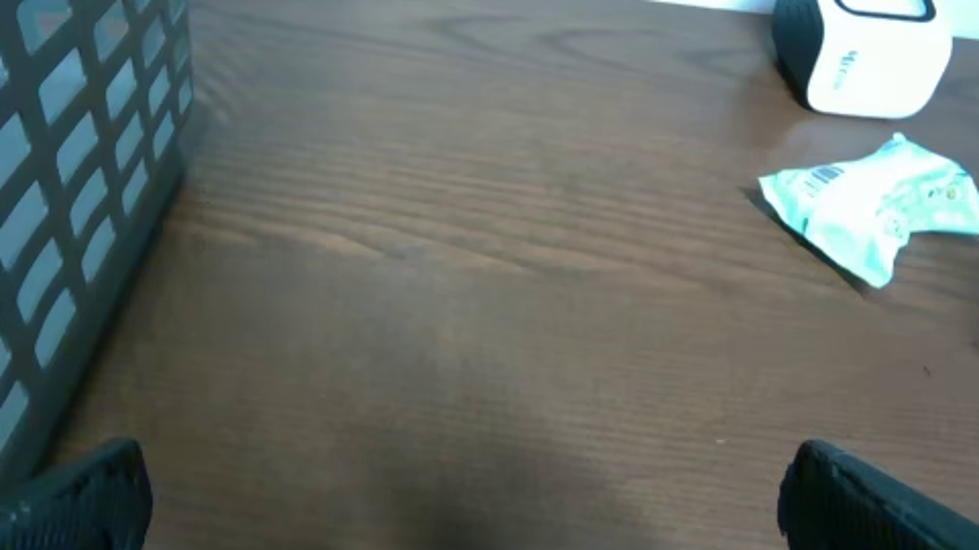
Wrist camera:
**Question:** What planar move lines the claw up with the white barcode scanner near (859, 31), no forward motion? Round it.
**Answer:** To point right at the white barcode scanner near (859, 31), I need to shift 10 in right and 0 in up.

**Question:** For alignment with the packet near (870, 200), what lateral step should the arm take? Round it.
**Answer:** The lateral move that lines the hand up with the packet near (870, 200) is 8 in right.

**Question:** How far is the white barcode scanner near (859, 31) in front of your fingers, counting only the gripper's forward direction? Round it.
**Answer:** Moving straight along its axis, the tool tip reaches the level of the white barcode scanner near (859, 31) after 14 in.

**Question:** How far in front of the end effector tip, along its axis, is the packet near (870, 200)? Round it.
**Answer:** Moving straight along its axis, the tool tip reaches the level of the packet near (870, 200) after 10 in.

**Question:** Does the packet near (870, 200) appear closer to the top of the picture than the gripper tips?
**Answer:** Yes.

